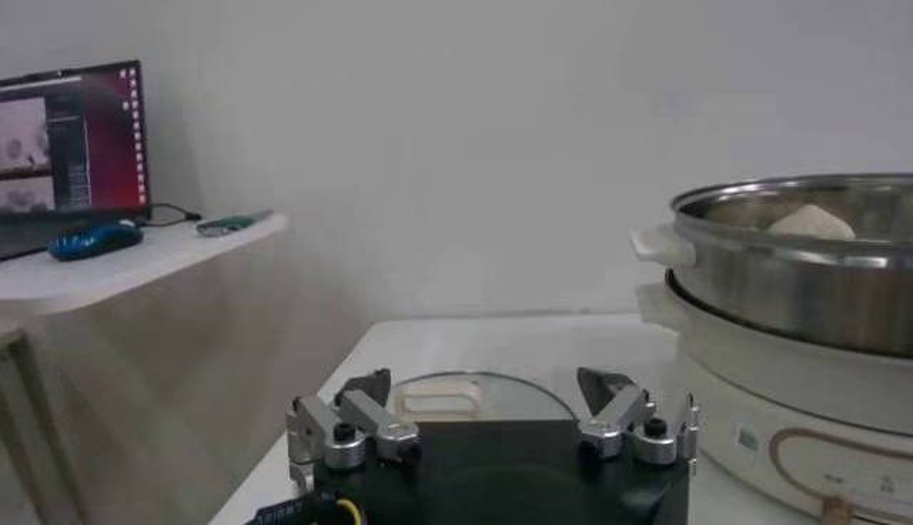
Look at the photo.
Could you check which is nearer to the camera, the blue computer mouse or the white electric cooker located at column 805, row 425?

the white electric cooker

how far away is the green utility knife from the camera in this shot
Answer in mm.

586 millimeters

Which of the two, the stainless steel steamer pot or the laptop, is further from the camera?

the laptop

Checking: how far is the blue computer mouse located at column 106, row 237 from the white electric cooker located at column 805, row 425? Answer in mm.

677 millimeters

